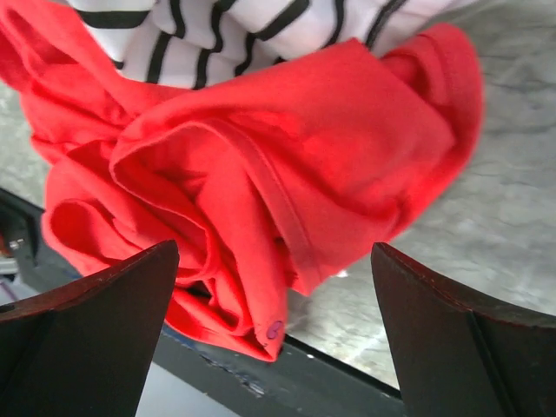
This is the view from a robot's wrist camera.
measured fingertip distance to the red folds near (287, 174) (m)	0.03
